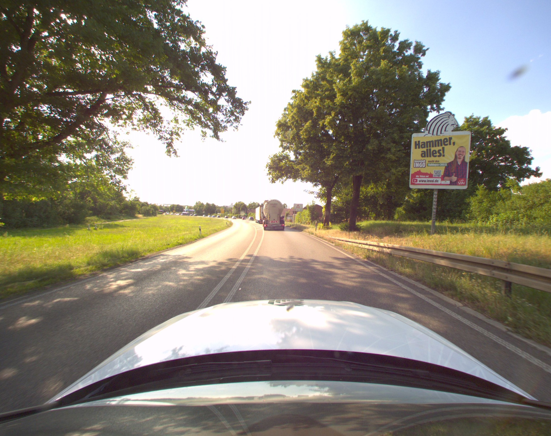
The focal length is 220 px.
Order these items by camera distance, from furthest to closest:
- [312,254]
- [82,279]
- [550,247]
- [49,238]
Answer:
[49,238]
[312,254]
[82,279]
[550,247]

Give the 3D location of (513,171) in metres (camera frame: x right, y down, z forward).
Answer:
(31.68, -6.05, 27.84)

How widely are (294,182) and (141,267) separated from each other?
59.4 feet

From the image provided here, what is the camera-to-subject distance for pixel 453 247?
6.70 meters

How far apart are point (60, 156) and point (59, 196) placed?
1.66 m

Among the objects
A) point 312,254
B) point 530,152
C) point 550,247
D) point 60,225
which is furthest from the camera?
point 60,225

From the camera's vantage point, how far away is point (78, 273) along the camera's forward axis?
6784 millimetres

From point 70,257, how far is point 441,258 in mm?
12014

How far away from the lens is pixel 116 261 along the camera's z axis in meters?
8.63

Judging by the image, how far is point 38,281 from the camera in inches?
233

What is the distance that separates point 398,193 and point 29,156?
1974cm

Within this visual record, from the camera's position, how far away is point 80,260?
8.41 meters

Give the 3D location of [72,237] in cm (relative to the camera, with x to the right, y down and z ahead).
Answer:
(-2139, 208, 2395)

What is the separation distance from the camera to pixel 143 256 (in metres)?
10.0

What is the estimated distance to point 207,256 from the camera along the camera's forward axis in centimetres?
896

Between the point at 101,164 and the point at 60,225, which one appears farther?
the point at 60,225

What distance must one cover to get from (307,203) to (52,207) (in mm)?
45634

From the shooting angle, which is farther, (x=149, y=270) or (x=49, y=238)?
(x=49, y=238)

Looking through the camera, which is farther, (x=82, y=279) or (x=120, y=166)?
(x=120, y=166)

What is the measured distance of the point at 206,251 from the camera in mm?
10259

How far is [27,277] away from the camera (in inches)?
250

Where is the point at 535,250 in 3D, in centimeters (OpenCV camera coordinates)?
(588, 72, 473)

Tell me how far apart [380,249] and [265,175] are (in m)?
12.8
